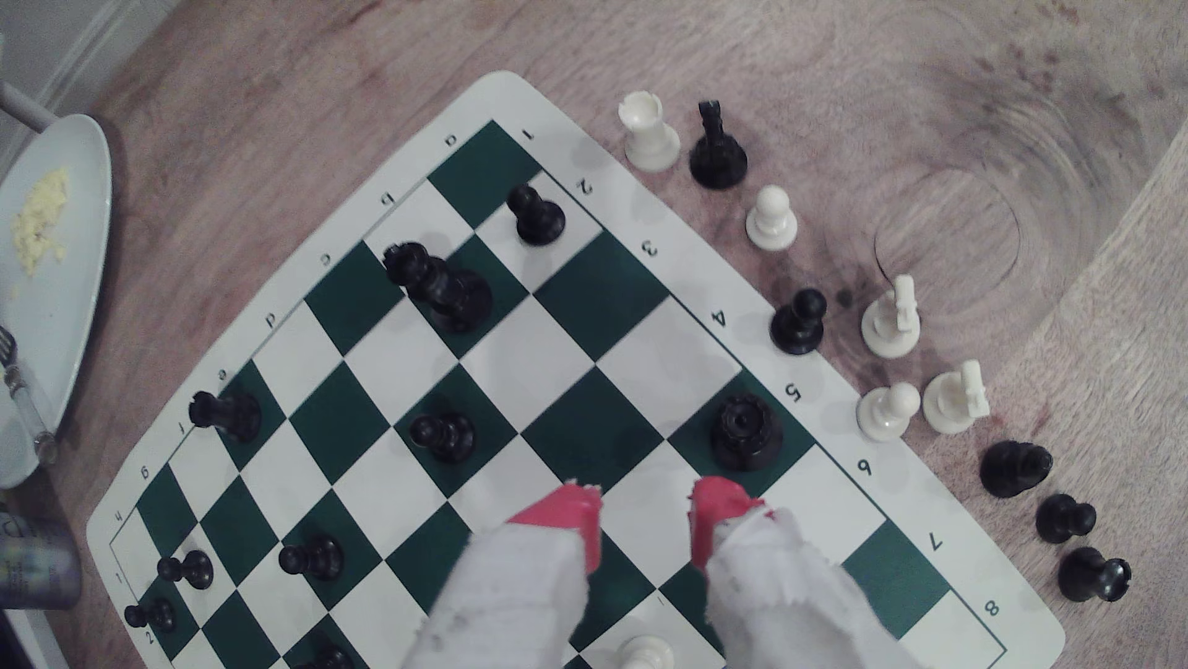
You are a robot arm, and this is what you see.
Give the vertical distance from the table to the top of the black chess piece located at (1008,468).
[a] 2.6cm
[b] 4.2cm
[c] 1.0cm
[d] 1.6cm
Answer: [b] 4.2cm
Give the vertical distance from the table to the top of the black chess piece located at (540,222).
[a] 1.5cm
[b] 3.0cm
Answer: [b] 3.0cm
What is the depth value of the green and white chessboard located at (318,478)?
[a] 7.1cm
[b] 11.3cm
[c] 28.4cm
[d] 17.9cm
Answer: [c] 28.4cm
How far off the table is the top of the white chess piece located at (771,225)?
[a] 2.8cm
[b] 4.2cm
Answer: [a] 2.8cm
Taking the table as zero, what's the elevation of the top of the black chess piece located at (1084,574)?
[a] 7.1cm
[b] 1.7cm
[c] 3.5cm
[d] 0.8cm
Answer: [c] 3.5cm
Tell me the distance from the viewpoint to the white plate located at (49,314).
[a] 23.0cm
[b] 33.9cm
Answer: [b] 33.9cm
